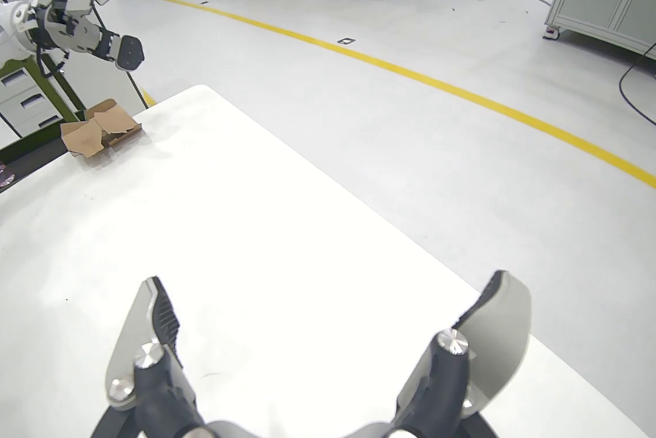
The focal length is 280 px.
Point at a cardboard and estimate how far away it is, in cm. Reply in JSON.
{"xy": [106, 123], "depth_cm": 55.7}
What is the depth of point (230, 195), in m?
0.451
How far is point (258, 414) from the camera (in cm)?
27.6
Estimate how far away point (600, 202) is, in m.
1.107
